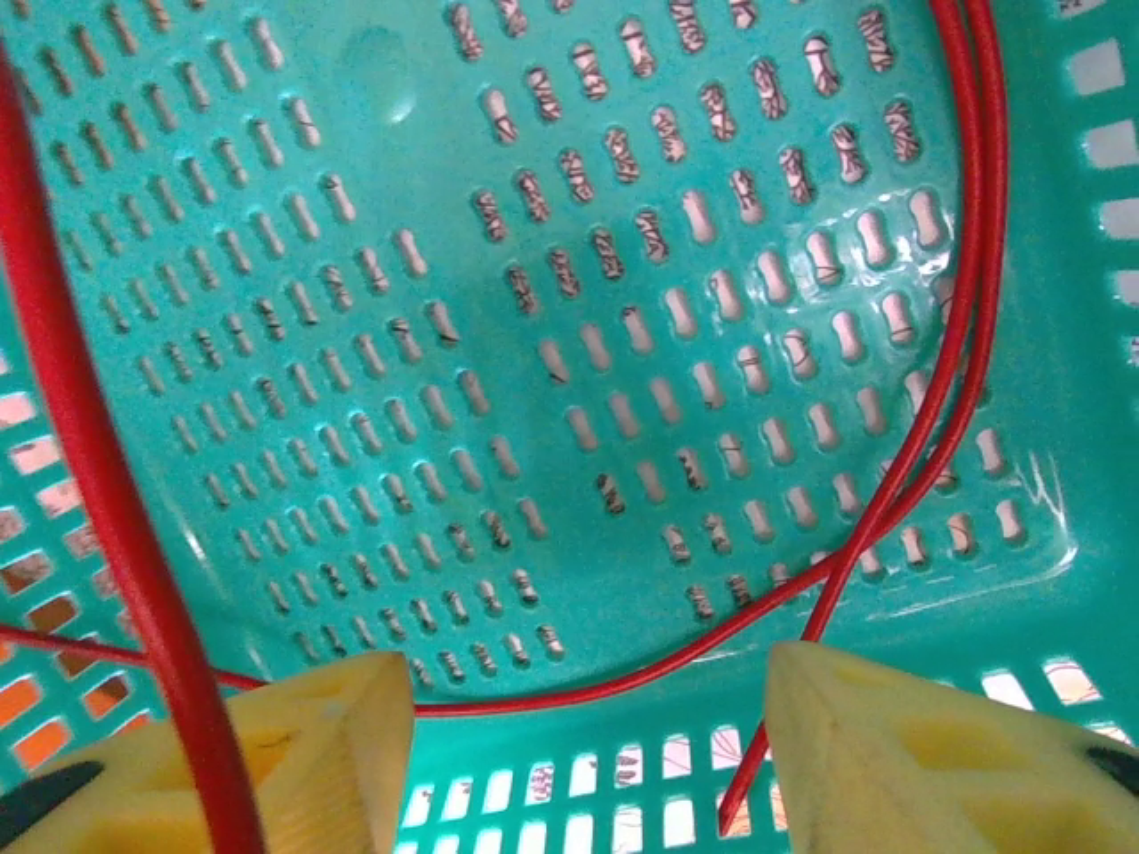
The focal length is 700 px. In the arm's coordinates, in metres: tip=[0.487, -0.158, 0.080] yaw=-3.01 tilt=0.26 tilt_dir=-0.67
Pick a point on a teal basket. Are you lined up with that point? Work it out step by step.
Teal basket: at (511, 321)
Going straight down, the gripper lands at: (634, 519)
Error right in the image ≈ -0.025 m
Error up in the image ≈ 0.042 m
Image right, in the arm's axes = (cos(yaw), sin(yaw)) = (cos(-3.01), sin(-3.01)) = (-0.991, -0.131)
Image up, in the arm's axes = (-sin(yaw), cos(yaw)) = (0.131, -0.991)
Move = error right · image right + error up · image up = -0.025 · (-0.991, -0.131) + 0.042 · (0.131, -0.991) = (0.030, -0.038) m
Target = tip + move = (0.487, -0.158) + (0.030, -0.038) = (0.517, -0.196) m
Distance to move = √(0.030² + (-0.038)²) = 0.048 m
Lined up (within 0.02 m)? 0.048 ≥ 0.02, so no
